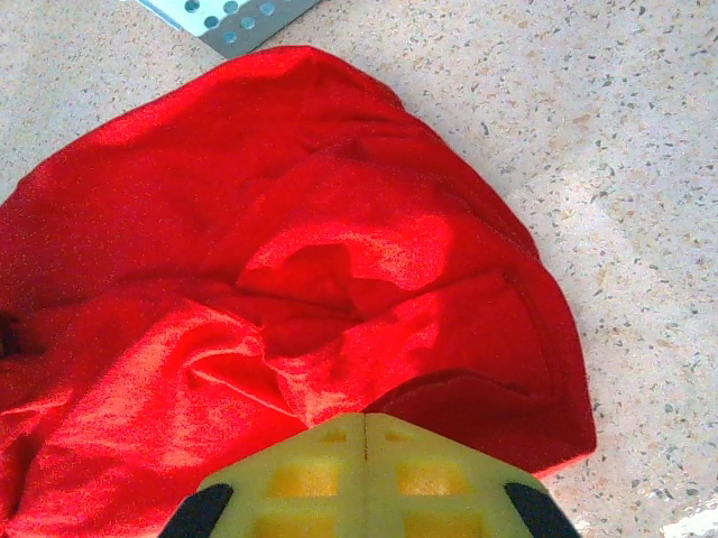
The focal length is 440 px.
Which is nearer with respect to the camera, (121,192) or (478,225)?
(478,225)

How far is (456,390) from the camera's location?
169mm

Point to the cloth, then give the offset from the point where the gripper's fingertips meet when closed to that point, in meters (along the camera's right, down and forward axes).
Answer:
(279, 223), offset (-0.041, -0.059, 0.121)

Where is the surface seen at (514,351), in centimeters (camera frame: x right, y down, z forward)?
(6.4, 3.2, 18.1)

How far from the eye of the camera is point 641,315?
0.623 ft

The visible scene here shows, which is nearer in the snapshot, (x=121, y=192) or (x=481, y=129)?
(x=481, y=129)

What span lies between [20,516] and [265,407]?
0.17 m

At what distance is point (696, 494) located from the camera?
0.18m

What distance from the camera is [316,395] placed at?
0.20m

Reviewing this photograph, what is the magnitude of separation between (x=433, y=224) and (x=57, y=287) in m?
0.29

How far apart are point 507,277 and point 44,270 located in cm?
32.6

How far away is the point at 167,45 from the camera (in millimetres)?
322

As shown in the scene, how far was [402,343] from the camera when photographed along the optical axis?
19.4cm

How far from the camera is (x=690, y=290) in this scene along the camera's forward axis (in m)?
0.18

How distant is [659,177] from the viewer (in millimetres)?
193

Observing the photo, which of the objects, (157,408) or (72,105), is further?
(72,105)

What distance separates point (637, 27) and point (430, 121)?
103 mm

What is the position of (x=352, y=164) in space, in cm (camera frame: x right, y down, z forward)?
(-0.3, -4.8, 19.3)
